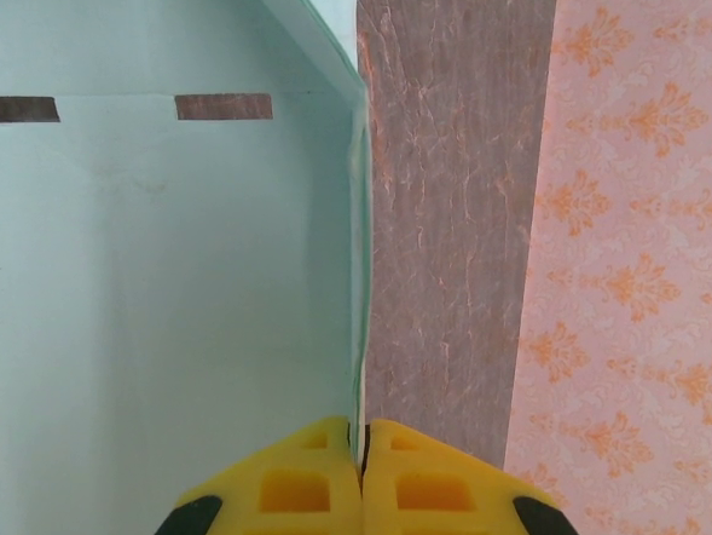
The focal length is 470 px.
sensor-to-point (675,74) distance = 381 mm
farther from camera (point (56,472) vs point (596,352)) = point (596,352)
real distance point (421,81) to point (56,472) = 250 mm
